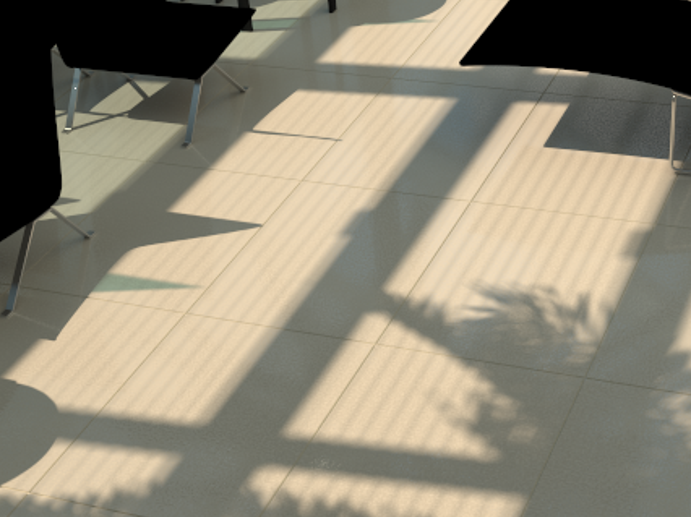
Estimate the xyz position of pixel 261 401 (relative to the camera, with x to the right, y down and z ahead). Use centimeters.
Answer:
(-30, 52, 514)

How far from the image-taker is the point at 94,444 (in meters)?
5.02

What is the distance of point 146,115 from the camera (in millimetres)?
7315

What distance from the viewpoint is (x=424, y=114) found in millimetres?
7044

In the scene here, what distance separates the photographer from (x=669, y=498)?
14.7ft

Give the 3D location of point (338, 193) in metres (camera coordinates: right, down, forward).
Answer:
(-0.03, -0.29, 6.43)

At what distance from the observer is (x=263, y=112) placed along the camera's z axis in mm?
7222

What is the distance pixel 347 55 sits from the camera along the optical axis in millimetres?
7734

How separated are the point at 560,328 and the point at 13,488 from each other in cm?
209

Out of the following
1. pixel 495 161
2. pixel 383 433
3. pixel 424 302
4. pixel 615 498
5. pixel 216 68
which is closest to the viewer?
pixel 615 498

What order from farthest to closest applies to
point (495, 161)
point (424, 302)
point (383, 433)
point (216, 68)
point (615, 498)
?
point (216, 68)
point (495, 161)
point (424, 302)
point (383, 433)
point (615, 498)

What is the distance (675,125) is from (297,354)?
2.40 meters

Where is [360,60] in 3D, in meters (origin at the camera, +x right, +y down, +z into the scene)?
(0.09, -1.05, 7.66)

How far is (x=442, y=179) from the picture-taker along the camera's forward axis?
6455mm

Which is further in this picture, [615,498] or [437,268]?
[437,268]

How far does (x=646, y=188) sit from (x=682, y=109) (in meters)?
0.81

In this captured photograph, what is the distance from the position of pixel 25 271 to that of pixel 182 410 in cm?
132

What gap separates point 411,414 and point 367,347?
1.50 feet

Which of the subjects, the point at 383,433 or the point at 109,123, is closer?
the point at 383,433

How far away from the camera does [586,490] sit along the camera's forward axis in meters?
4.55

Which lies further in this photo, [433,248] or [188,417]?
[433,248]

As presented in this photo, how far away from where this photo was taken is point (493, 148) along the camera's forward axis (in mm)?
6667

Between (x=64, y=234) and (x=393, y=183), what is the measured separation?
1.48 m
